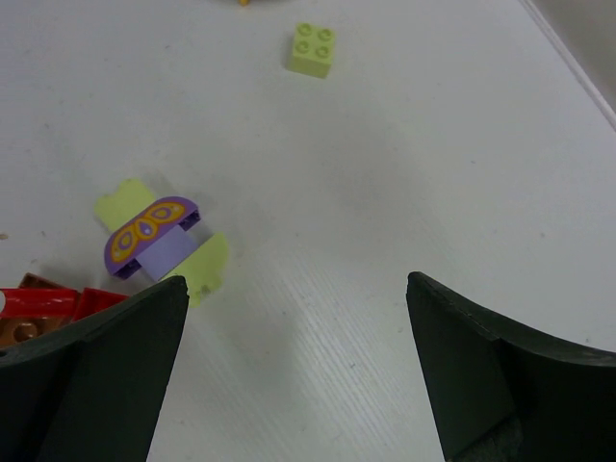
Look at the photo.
| depth to the point at x=591, y=253 | 0.33 m |
| farther of the point at x=107, y=372 and the point at x=222, y=151 | The point at x=222, y=151 |
| the point at x=450, y=249 camera distance | 0.30 m |
| distance from camera to the point at x=375, y=94 | 0.32 m |
| farther from camera (the point at x=307, y=54 vs the point at x=419, y=334) | The point at x=307, y=54 |
| direct distance the point at x=307, y=54–the point at x=419, y=334 | 0.24 m |
